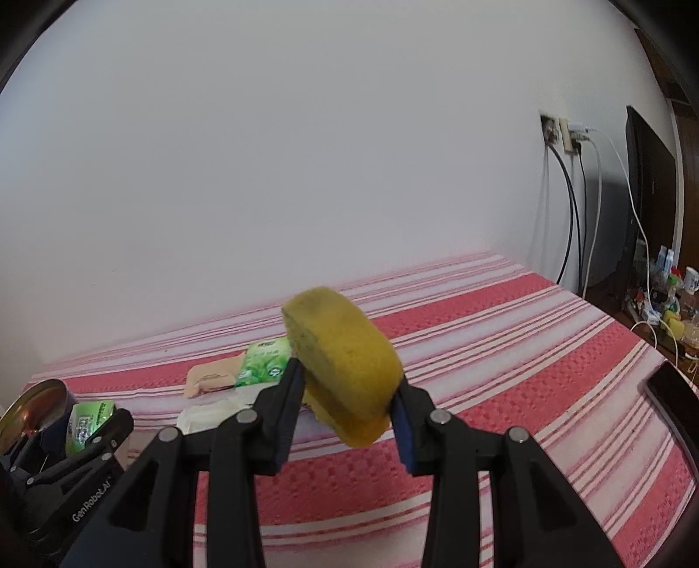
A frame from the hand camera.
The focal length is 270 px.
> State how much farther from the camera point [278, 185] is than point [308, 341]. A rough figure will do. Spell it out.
twenty-five centimetres
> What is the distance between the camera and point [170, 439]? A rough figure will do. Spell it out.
six centimetres
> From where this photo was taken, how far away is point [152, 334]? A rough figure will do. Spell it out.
forty-one centimetres
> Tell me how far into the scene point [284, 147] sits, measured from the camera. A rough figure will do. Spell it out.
thirty-three centimetres
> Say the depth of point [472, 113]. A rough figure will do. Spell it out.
thirty-six centimetres
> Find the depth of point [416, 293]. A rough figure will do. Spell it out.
thirty-eight centimetres
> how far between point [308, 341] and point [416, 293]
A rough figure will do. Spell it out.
thirty centimetres
